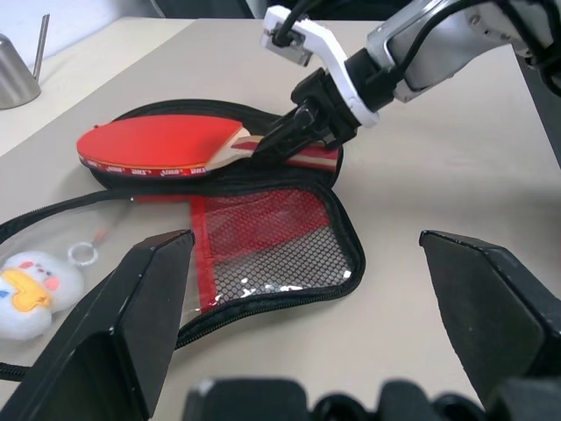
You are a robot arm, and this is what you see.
What's the range from the camera to point (458, 182)? Tell me briefly. -> Approximately 30.5 cm.
Which of the two, point (127, 86) or point (294, 261), is further from the camera? Tell me briefly. -> It would be point (127, 86).
Find how much deeper point (428, 178) is than point (416, 70) in this image. Tell me briefly. -> 7.4 cm farther.
